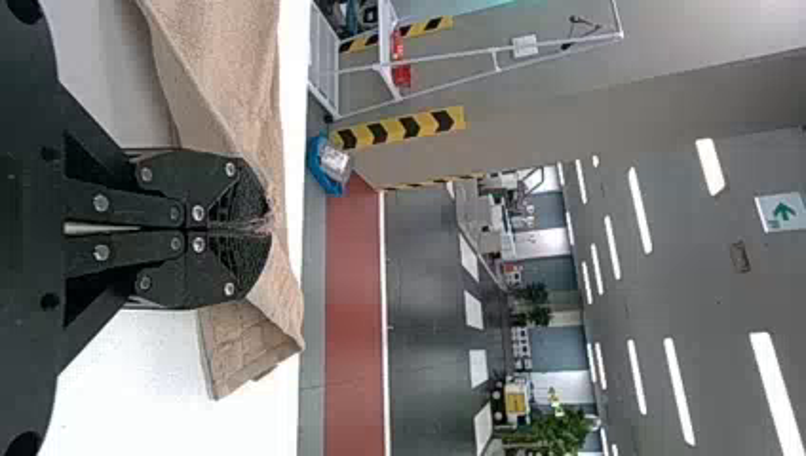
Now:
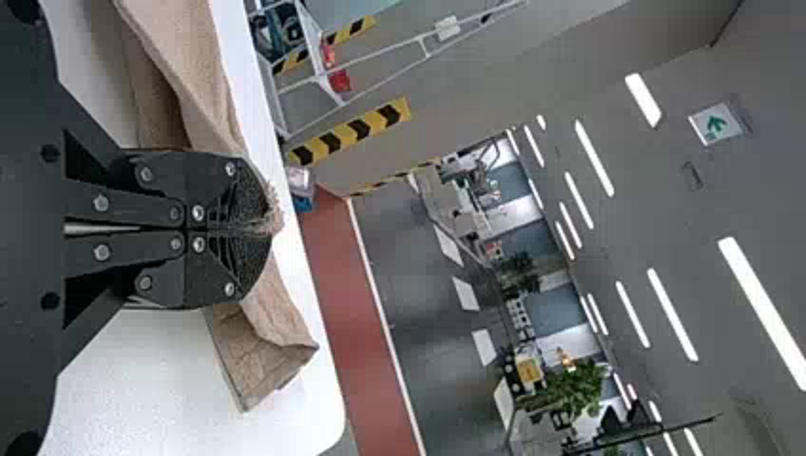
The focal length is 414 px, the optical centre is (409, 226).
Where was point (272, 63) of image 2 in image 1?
[341, 40]
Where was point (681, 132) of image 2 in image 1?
[742, 209]
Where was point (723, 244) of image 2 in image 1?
[755, 338]
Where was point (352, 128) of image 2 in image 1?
[402, 124]
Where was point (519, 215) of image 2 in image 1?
[548, 246]
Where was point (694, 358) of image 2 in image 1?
[691, 442]
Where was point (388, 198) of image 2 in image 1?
[421, 199]
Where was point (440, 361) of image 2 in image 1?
[429, 373]
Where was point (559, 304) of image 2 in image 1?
[564, 344]
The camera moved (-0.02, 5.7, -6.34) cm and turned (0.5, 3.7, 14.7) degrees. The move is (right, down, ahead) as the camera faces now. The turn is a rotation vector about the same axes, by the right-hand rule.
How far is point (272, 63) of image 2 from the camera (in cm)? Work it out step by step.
In image 1: (341, 40)
Lens distortion: small
Corrected for the turn = (341, 40) rotated by (-0.5, -3.7, -14.7) degrees = (268, 68)
Shift in y = 68 - 63 = 5 px, too small to triangulate
Estimated depth ≈ 260.9 cm
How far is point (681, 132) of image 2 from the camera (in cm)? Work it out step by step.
In image 1: (742, 209)
Lens distortion: small
Corrected for the turn = (742, 209) rotated by (-0.5, -3.7, -14.7) degrees = (686, 137)
Shift in x = 686 - 681 = 5 px, too small to triangulate
Estimated depth ≈ 344.4 cm
